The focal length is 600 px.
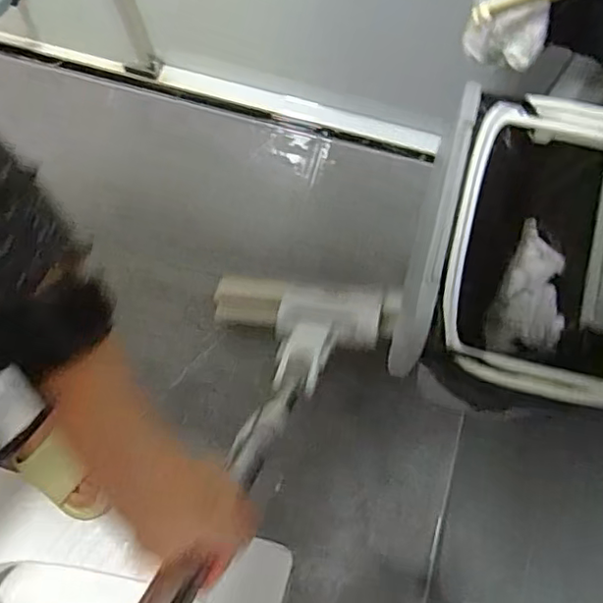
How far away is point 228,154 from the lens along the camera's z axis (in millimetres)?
1103

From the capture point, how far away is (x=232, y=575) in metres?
1.153

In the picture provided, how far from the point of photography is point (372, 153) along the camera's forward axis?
1.068 meters

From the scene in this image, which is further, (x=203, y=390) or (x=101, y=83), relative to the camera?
(x=101, y=83)

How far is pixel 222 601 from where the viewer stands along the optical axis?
3.706 feet

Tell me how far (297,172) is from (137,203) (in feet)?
0.979

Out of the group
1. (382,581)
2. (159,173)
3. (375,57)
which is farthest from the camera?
(159,173)

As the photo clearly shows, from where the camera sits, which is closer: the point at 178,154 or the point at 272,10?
the point at 272,10

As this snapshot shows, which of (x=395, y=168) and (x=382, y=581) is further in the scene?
(x=395, y=168)

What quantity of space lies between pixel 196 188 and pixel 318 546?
0.652 metres

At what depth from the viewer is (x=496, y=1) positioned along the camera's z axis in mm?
507

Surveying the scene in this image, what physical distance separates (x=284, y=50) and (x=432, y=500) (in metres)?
0.812

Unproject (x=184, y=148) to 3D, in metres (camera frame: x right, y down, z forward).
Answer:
(-0.216, -0.283, 1.115)

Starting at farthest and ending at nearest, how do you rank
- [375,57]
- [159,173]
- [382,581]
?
[159,173]
[375,57]
[382,581]

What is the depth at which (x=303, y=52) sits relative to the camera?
1.055m

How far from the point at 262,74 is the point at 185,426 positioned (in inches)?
25.17

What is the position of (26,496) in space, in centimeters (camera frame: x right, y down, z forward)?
(-43.5, 30.8, 96.9)

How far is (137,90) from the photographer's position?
109.8 centimetres

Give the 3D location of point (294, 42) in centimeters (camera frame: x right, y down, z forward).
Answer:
(-1.3, -45.3, 104.6)

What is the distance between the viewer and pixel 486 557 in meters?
0.926

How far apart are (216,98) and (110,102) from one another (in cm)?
19.6

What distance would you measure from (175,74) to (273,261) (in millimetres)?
381

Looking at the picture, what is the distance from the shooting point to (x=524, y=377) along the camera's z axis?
46.1cm
